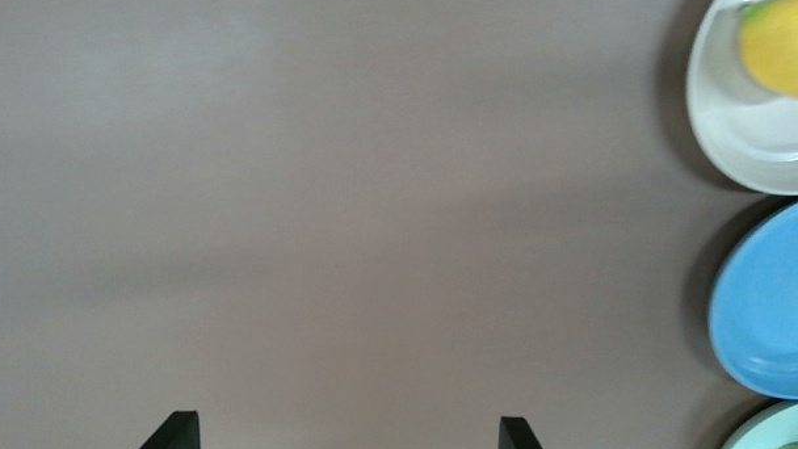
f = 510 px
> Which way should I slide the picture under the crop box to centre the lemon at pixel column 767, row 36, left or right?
left
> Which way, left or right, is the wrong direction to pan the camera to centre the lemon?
left
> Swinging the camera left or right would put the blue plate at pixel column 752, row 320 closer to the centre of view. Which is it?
right
